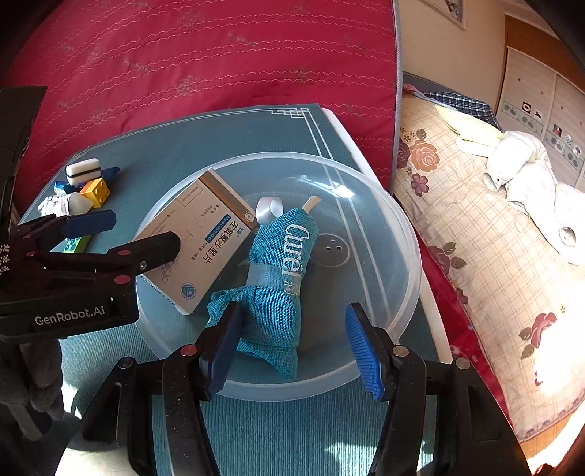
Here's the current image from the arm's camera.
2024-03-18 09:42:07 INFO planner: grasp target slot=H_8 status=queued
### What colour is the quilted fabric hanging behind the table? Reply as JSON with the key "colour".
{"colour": "red"}

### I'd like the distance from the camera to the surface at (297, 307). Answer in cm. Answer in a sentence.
The surface at (297, 307) appears at a camera distance of 12.0 cm.

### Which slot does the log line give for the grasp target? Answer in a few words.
Slot H_8

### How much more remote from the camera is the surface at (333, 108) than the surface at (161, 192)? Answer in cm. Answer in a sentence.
Measured from the camera, the surface at (333, 108) sits behind the surface at (161, 192) by 28.5 cm.

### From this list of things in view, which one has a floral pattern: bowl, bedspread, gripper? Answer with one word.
Bedspread

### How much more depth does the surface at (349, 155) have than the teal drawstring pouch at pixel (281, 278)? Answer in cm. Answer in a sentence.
Subtracting the depth of the teal drawstring pouch at pixel (281, 278) from that of the surface at (349, 155) gives 17.9 cm.

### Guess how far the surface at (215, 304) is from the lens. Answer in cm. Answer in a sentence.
The camera sees the surface at (215, 304) at a depth of 12.1 cm.

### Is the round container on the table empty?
No, there are things inside it.

